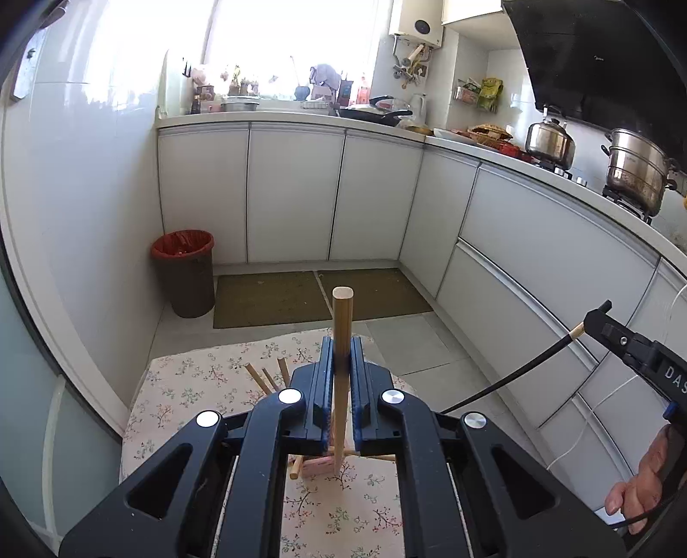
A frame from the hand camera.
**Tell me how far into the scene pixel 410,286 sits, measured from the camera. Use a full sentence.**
Measured from the camera, pixel 410,286 is 141.3cm away.

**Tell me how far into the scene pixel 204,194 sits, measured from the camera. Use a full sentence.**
Measured from the camera, pixel 204,194 is 97.3cm away.

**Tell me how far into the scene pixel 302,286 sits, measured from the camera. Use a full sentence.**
Measured from the camera, pixel 302,286 is 126.8cm away.

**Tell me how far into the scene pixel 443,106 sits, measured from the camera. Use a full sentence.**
Measured from the camera, pixel 443,106 is 129.4cm away.

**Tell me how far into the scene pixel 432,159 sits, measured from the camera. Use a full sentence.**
Measured from the camera, pixel 432,159 is 110.0cm away.

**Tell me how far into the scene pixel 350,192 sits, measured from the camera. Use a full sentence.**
Measured from the camera, pixel 350,192 is 117.8cm away.

